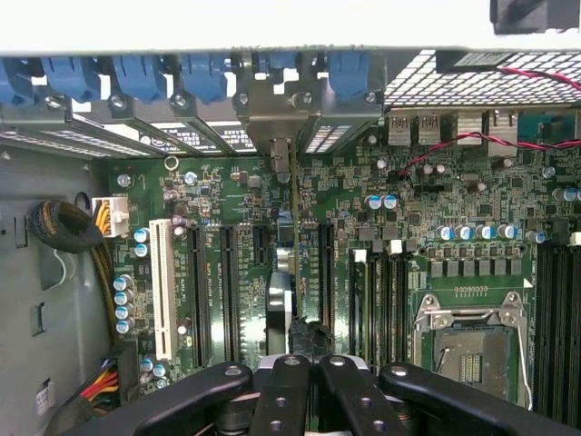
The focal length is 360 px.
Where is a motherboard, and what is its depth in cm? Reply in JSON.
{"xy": [414, 262], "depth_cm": 23.0}
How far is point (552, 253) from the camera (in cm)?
23.0
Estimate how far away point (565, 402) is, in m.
0.237
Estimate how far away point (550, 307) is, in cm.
23.4
